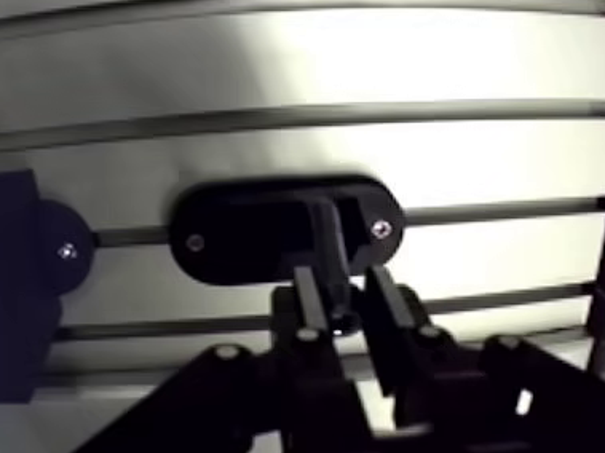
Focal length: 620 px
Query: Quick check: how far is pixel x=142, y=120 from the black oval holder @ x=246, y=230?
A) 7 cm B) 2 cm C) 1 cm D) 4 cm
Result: A
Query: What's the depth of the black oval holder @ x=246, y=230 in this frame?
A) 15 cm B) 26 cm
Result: B
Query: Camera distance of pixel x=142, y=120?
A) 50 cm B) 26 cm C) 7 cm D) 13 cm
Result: B
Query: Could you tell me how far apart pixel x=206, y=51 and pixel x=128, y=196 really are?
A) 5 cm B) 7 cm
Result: B
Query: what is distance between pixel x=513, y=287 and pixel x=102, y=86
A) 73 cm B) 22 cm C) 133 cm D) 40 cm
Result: B
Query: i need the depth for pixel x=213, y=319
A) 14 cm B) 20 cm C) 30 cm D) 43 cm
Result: C
